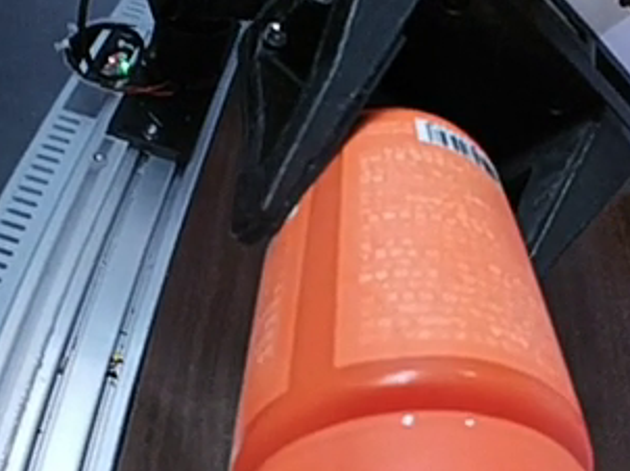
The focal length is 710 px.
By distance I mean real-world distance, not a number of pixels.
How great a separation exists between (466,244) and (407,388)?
0.108ft

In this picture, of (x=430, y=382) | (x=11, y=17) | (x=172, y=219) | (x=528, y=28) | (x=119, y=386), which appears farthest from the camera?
(x=11, y=17)

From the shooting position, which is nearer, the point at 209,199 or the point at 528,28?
the point at 528,28

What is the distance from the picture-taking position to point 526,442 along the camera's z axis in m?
0.076

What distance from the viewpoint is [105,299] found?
44.1 cm

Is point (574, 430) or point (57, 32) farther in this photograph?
point (57, 32)

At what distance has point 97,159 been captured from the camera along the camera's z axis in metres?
0.506

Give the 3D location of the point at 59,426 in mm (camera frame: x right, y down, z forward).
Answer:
(-148, 108, 379)

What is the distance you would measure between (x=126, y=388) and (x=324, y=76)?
0.318 metres

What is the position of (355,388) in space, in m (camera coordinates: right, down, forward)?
(0.005, 0.018, 0.082)

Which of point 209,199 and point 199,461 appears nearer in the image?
point 199,461

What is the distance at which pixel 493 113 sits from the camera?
18.1 cm

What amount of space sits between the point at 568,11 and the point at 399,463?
0.484ft

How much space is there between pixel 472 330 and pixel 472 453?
0.020 m

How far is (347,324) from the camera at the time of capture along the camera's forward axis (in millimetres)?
92

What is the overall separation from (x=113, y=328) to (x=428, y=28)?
322 millimetres

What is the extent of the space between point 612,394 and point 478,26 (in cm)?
44.5

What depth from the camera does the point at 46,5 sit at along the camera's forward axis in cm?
60.0

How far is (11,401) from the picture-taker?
1.235 ft

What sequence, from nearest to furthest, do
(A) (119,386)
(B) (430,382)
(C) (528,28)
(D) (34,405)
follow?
1. (B) (430,382)
2. (C) (528,28)
3. (D) (34,405)
4. (A) (119,386)

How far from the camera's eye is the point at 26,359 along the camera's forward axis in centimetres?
39.6

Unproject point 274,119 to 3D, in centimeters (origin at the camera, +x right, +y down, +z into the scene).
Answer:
(-0.9, -2.6, 15.8)

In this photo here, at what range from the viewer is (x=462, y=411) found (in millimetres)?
80
